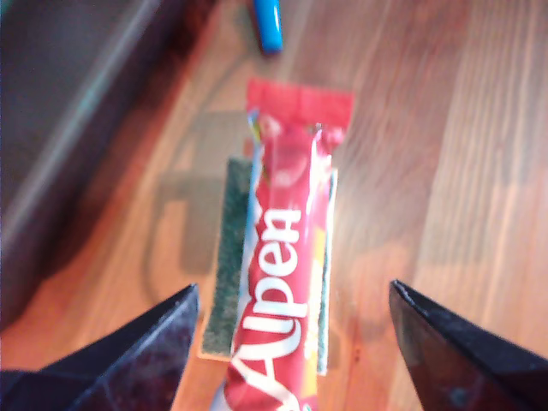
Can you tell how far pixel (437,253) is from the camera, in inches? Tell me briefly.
From the viewpoint of this photo, pixel (437,253) is 7.5 in away.
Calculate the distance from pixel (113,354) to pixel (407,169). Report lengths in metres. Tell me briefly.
Between pixel (113,354) and pixel (407,169), the distance is 0.162 m.
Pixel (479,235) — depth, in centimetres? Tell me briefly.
The z-distance from the camera to pixel (479,235) is 19.3 cm.
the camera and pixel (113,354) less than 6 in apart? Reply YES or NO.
YES.
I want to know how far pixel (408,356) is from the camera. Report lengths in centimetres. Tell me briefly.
Pixel (408,356) is at a depth of 11.8 cm.
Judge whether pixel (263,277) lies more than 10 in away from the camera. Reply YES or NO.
NO.
